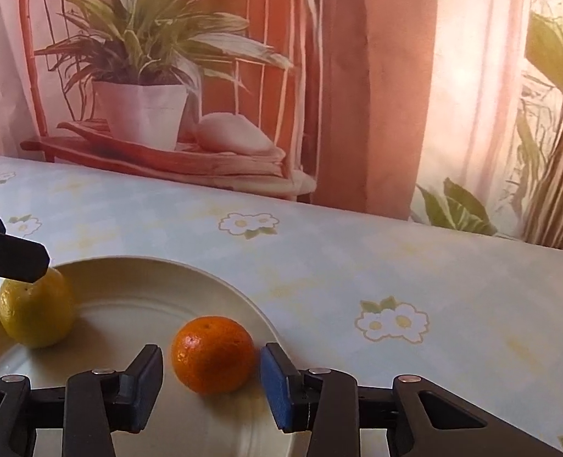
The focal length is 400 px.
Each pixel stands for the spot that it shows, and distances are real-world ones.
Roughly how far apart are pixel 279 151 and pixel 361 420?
0.382 meters

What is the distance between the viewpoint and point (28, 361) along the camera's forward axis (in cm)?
18.7

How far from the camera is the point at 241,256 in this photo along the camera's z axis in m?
0.283

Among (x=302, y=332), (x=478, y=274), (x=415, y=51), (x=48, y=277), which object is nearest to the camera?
(x=48, y=277)

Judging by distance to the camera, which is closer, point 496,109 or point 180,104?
point 496,109

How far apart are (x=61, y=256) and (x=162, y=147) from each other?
0.779 ft

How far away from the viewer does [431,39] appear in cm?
34.2

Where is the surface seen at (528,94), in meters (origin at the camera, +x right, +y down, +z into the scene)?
(0.248, -0.132, 0.336)

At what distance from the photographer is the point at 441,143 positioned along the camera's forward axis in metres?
0.398

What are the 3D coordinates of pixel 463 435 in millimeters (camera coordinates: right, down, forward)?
(36, 37, 65)

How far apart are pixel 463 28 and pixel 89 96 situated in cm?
44.9

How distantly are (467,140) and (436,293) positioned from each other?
20.5cm

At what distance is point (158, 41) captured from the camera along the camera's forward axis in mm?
406

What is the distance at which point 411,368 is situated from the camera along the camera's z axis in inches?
8.11

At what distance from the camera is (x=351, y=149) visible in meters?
0.431

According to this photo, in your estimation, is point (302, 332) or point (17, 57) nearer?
point (302, 332)

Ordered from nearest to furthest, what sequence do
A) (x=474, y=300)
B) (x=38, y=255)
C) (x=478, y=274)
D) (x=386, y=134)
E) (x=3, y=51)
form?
(x=38, y=255) → (x=474, y=300) → (x=478, y=274) → (x=386, y=134) → (x=3, y=51)

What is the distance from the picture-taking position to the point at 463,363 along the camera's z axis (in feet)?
0.683

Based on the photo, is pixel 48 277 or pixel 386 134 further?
pixel 386 134

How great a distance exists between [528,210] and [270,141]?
300mm

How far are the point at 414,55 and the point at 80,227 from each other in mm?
342

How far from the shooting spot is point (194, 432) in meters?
0.166

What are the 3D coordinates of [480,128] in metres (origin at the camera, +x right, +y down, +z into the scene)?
(0.204, -0.102, 0.374)
